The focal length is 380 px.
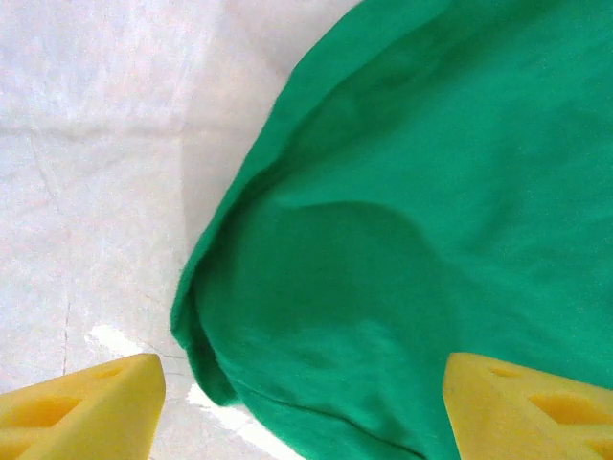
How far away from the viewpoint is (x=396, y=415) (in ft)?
0.486

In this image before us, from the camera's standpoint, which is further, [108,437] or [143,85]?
[143,85]

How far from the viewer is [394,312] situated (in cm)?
14.6

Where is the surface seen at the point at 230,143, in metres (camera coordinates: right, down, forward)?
(-0.026, -0.032, 0.137)

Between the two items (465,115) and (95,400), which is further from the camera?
(465,115)

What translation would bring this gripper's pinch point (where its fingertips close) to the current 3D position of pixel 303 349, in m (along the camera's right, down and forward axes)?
(0.000, 0.009, 0.047)

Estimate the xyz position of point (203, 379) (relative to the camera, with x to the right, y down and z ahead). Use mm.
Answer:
(-37, 56, 141)

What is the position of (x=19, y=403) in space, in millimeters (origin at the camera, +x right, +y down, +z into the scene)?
(-51, 31, 68)

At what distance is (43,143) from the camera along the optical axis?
5.15 inches

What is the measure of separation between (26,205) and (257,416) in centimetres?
11.3

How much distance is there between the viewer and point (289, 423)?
143mm

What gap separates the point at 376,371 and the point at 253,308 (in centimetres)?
5.4

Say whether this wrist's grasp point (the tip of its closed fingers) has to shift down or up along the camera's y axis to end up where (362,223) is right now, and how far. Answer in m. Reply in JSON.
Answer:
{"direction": "up", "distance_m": 0.038}

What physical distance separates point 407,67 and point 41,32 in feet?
0.426

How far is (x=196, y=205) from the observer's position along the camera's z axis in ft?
0.453

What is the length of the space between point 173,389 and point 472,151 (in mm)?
145

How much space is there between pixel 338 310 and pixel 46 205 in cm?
11.2

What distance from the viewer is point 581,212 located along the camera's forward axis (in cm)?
14.8

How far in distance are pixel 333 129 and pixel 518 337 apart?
0.113 m

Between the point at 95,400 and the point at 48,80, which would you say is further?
the point at 48,80

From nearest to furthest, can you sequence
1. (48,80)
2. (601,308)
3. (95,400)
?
1. (95,400)
2. (48,80)
3. (601,308)

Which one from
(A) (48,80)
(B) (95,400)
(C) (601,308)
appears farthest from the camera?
(C) (601,308)

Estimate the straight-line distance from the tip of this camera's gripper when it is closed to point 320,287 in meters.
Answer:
0.052

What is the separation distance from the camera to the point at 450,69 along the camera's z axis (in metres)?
0.139

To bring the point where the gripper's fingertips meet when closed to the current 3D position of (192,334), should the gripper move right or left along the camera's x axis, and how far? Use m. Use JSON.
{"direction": "left", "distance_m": 0.041}

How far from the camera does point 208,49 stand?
0.134 metres

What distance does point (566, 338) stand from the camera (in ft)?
0.499
